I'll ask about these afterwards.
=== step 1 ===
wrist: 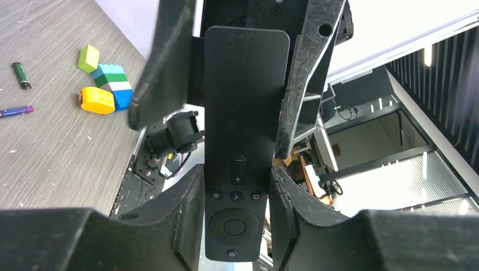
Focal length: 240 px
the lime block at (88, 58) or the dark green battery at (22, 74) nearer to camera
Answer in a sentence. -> The dark green battery is closer to the camera.
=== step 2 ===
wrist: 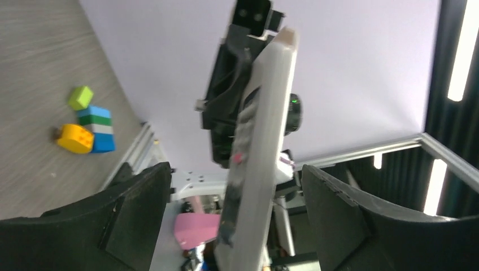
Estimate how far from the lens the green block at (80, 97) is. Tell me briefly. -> Roughly 20 inches from the viewpoint.
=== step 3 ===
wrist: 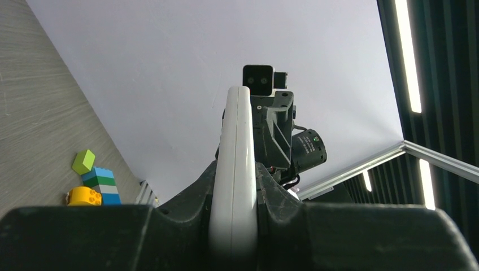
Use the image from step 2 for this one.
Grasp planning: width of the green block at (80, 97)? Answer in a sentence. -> That'd be about 2 inches.
